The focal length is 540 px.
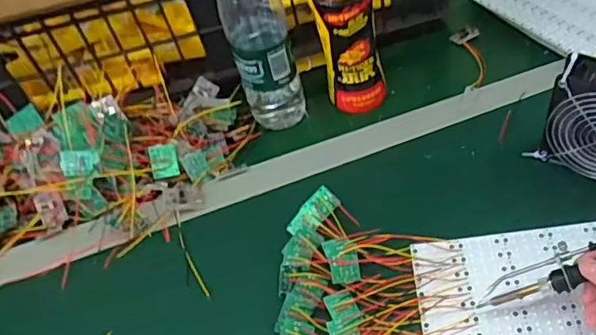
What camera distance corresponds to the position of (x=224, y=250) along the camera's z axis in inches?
22.88

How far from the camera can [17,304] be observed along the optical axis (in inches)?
22.73

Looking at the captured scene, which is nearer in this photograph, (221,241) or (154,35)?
(221,241)

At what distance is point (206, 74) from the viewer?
72.2 cm

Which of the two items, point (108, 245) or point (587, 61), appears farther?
point (108, 245)

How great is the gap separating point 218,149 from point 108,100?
0.120 meters

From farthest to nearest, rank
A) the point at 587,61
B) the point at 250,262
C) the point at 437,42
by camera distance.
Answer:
the point at 437,42 → the point at 250,262 → the point at 587,61

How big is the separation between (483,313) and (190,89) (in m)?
0.436

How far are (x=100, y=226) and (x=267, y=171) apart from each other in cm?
17.6

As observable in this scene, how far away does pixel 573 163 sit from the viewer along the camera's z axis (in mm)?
530

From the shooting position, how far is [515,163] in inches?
22.80

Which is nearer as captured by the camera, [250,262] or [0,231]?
[250,262]

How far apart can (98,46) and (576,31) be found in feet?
1.943

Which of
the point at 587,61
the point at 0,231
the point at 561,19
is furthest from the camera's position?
the point at 561,19

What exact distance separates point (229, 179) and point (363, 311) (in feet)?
0.746

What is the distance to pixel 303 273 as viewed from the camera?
0.512 metres

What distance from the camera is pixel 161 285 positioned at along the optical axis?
0.568m

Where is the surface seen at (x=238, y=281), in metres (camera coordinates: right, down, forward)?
(-0.055, 0.115, 0.559)

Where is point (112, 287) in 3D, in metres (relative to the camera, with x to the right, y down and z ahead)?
(-0.173, 0.119, 0.572)

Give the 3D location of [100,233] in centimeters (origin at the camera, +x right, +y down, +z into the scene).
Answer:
(-19.3, 7.0, 60.8)

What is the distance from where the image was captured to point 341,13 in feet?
1.911

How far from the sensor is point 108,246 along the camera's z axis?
23.50 inches

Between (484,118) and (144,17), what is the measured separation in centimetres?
43.2
